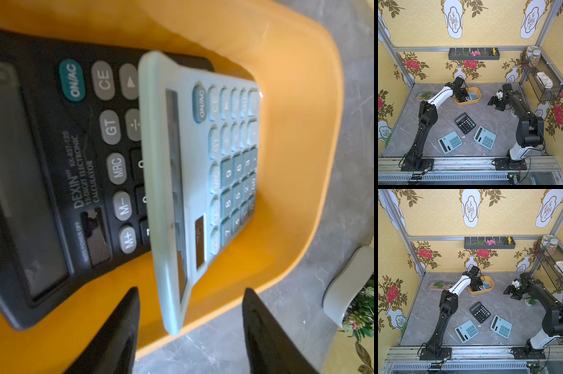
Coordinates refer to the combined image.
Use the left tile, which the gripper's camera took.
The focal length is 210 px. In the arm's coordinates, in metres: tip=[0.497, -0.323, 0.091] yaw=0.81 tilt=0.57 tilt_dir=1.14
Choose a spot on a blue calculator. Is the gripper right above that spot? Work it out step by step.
Blue calculator: at (211, 156)
Where the gripper would land: (180, 290)
Error right in the picture ≈ 0.037 m
Error up in the picture ≈ 0.054 m
Picture right, in the arm's axes = (cos(yaw), sin(yaw)) = (cos(0.81), sin(0.81)) = (0.689, 0.724)
Picture up, in the arm's axes = (-sin(yaw), cos(yaw)) = (-0.724, 0.689)
Move = error right × picture right + error up × picture up = 0.037 × (0.689, 0.724) + 0.054 × (-0.724, 0.689) = (-0.014, 0.064) m
Goal = tip + move = (0.497, -0.323) + (-0.014, 0.064) = (0.483, -0.259) m
Length of the move = √((-0.014)² + 0.064²) = 0.066 m
Lined up (within 0.02 m)? 0.066 ≥ 0.02, so no
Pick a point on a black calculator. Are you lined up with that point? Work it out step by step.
Black calculator: at (16, 162)
Where the gripper would land: (180, 290)
Error right in the picture ≈ -0.056 m
Error up in the picture ≈ 0.059 m
Picture right, in the arm's axes = (cos(yaw), sin(yaw)) = (cos(0.81), sin(0.81)) = (0.689, 0.724)
Picture up, in the arm's axes = (-sin(yaw), cos(yaw)) = (-0.724, 0.689)
Move = error right × picture right + error up × picture up = -0.056 × (0.689, 0.724) + 0.059 × (-0.724, 0.689) = (-0.081, 0.000) m
Goal = tip + move = (0.497, -0.323) + (-0.081, 0.000) = (0.416, -0.323) m
Length of the move = √((-0.081)² + 0.000²) = 0.081 m
Lined up (within 0.02 m)? 0.081 ≥ 0.02, so no
